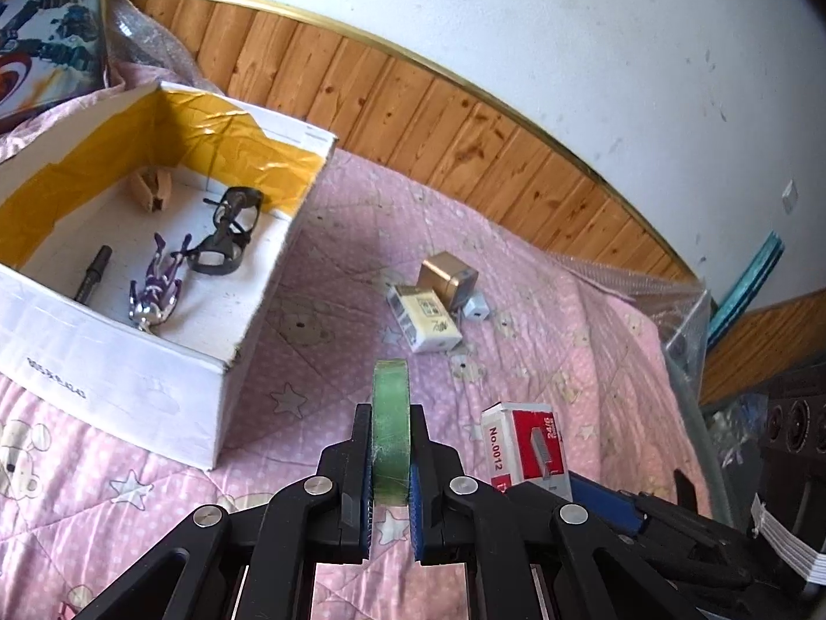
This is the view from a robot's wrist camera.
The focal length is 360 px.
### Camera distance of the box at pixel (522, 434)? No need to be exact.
Depth: 13 cm.

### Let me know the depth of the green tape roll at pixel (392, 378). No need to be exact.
Roughly 10 cm from the viewpoint.

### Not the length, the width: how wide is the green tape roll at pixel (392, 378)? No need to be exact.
I'd say 1 cm.

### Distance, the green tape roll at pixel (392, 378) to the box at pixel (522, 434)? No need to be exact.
About 7 cm.

